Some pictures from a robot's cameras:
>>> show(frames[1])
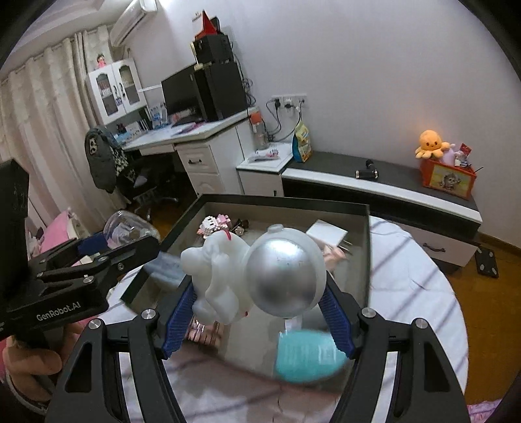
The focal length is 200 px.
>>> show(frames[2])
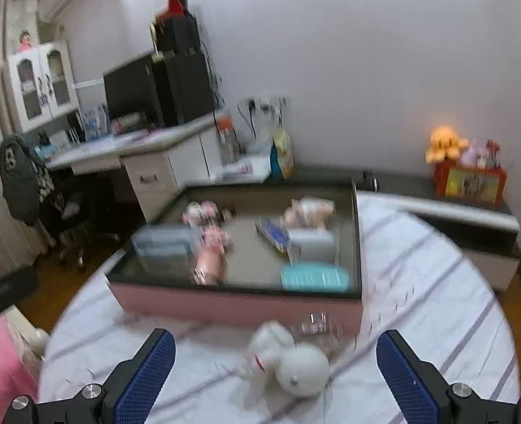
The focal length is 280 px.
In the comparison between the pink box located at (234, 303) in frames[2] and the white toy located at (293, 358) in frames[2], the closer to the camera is the white toy.
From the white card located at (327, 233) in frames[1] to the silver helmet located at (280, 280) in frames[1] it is 20.2 cm.
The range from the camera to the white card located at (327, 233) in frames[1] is 26.3 cm.
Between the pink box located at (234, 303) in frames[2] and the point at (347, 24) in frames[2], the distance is 131.8 cm.
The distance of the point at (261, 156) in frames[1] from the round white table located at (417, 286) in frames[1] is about 110.7 cm.
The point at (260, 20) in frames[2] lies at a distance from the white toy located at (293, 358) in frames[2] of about 147.0 cm.
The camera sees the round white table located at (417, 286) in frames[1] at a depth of 18.6 cm.
